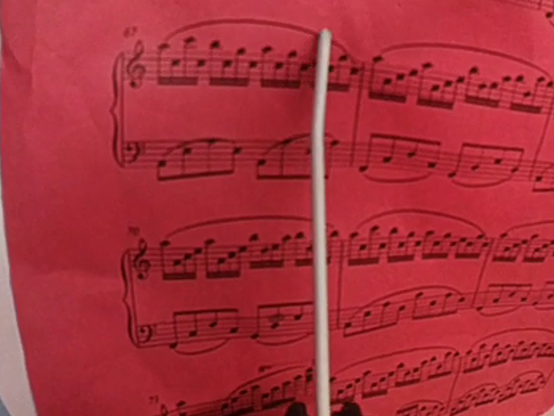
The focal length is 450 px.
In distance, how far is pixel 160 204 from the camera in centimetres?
10.0

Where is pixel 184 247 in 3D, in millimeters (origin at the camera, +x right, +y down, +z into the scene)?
(-22, 10, 106)

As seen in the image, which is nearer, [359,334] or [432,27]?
[432,27]

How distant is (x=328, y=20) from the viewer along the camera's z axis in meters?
0.092

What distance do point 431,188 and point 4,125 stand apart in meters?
0.107

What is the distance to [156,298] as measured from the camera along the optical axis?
107mm

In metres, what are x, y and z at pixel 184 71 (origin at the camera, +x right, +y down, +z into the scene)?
(-0.020, -0.029, 0.092)

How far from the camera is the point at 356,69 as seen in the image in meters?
0.096

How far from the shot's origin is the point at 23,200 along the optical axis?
0.310ft

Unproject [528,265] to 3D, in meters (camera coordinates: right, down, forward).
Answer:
(0.081, 0.019, 0.129)

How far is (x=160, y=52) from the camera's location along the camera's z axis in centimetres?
9.0

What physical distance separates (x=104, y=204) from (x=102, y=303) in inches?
0.97

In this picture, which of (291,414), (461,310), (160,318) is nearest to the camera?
(291,414)

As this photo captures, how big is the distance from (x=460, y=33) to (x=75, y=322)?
116 millimetres

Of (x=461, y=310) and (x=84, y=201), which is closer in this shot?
(x=84, y=201)

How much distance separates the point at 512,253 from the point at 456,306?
0.081 feet

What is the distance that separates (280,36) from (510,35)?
5.8cm

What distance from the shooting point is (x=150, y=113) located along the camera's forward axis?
0.094 metres

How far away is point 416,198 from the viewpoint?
113 millimetres

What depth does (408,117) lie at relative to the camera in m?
0.102

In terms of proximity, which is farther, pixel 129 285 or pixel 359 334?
pixel 359 334

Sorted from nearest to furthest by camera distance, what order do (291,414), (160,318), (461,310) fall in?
1. (291,414)
2. (160,318)
3. (461,310)

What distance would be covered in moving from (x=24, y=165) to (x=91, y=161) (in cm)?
1.7
